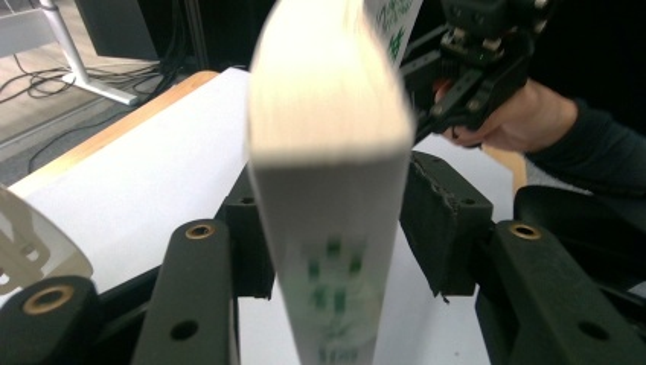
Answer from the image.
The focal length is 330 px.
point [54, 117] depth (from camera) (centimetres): 158.5
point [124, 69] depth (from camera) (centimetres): 197.6
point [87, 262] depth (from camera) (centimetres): 17.4
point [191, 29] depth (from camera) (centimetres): 146.9
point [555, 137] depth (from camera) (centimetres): 29.5
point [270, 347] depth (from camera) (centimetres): 26.2
